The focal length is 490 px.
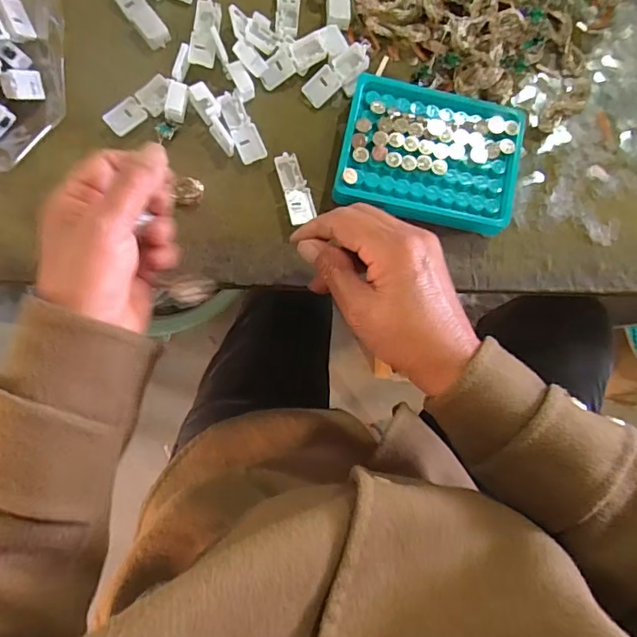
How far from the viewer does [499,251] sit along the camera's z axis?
1.241ft

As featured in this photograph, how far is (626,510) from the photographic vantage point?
26.4 cm

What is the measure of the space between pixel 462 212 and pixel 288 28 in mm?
197

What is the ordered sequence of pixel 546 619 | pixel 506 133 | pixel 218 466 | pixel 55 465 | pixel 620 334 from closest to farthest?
pixel 546 619
pixel 55 465
pixel 506 133
pixel 218 466
pixel 620 334

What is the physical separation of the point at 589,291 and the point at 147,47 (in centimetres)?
39.4

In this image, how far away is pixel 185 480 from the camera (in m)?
0.48

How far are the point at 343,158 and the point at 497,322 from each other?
0.838ft

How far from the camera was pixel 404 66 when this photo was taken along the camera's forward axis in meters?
0.39

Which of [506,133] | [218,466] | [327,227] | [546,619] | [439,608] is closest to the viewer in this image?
[546,619]

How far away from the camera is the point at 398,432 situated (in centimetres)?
41.8

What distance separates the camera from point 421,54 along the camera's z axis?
390 millimetres

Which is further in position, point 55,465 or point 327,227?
point 327,227

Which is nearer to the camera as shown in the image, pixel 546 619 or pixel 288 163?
pixel 546 619

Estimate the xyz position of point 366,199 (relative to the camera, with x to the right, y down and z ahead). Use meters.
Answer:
(0.036, -0.088, 0.360)

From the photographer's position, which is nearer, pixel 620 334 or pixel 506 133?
pixel 506 133

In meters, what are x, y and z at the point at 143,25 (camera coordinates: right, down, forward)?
(-0.132, -0.221, 0.370)

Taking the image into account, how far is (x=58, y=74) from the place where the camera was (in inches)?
14.03

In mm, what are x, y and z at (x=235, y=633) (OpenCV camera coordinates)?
(-32, 122, 191)

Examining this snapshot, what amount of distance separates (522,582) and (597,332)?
285 mm

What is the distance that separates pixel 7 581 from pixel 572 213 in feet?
1.44

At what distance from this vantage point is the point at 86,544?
0.27 meters

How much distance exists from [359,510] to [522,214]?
26.7cm

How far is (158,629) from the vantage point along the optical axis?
178 mm
